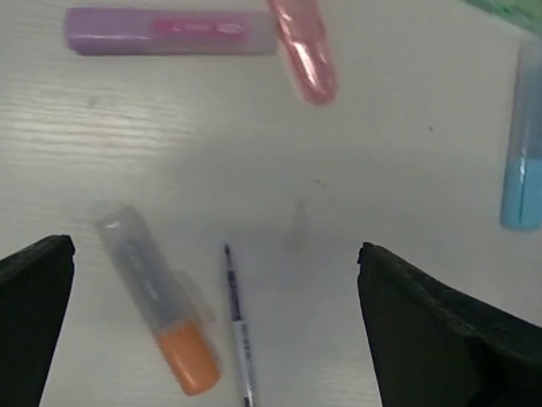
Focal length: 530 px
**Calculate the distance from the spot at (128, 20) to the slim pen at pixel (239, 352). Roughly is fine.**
Roughly 8in in a straight line.

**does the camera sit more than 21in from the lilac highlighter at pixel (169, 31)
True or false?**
False

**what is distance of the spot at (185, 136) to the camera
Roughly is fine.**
12in from the camera.

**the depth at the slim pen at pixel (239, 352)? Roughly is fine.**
Somewhere near 13in.

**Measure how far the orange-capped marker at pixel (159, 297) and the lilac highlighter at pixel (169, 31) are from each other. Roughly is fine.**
Around 6in, point to point.

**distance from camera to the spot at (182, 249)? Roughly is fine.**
Estimated at 12in.

